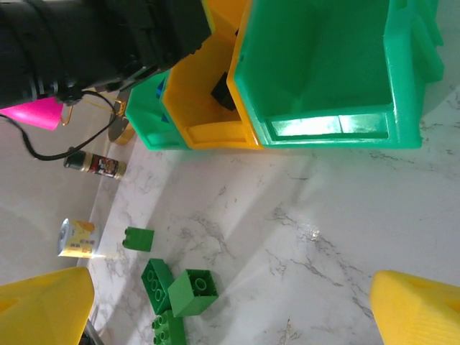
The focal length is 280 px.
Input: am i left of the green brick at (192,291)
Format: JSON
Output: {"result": false}
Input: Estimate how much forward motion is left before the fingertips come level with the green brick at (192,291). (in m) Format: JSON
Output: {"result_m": 0.131}
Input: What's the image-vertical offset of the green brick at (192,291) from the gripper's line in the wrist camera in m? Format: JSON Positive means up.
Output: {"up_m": -0.145}
